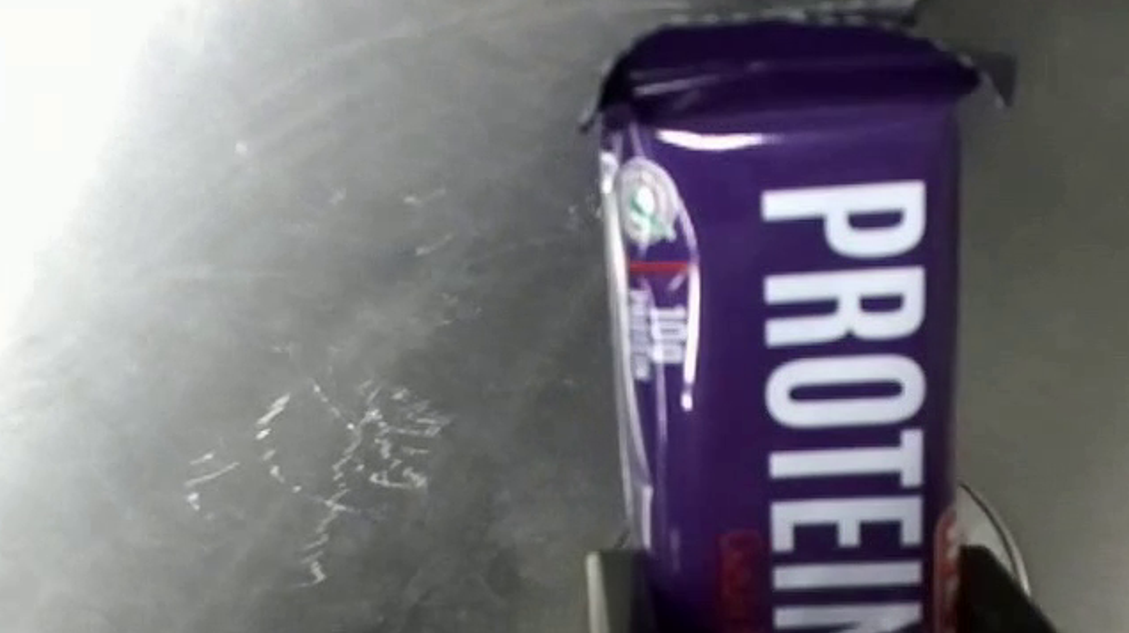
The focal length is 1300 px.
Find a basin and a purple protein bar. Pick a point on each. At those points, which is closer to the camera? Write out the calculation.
Basin: at (13, 422), depth ≈ 29.5 cm
Purple protein bar: at (778, 117), depth ≈ 13.0 cm
Depths: 13.0 < 29.5
Answer: purple protein bar
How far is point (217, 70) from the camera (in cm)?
27.2
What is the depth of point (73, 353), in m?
0.290
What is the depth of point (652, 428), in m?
0.145
